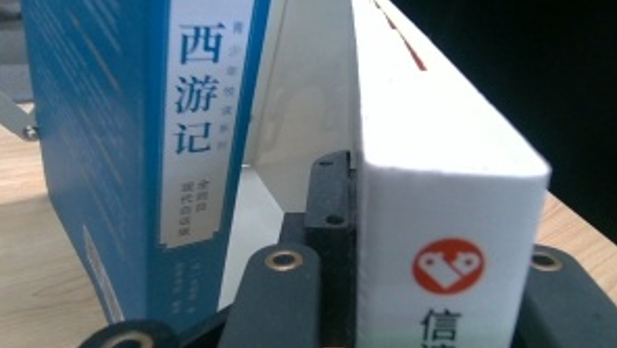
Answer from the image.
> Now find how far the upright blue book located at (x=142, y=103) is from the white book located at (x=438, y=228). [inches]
approx. 3.3 inches
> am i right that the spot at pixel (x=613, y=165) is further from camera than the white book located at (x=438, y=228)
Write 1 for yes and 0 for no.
1
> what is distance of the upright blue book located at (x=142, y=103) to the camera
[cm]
approx. 11.3 centimetres
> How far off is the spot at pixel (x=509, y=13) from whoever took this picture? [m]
approx. 1.154 metres
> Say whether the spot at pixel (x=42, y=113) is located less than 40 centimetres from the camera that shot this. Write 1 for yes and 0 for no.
1
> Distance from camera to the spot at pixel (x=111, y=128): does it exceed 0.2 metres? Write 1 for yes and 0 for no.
0
